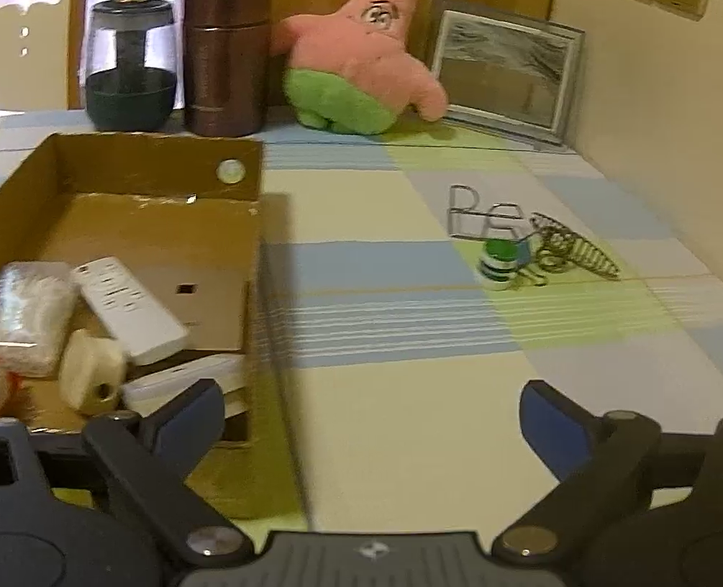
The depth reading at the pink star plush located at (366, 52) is 58.7 centimeters.
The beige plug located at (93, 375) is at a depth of 26.1 centimeters.
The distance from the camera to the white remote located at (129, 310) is 32.3 centimeters.
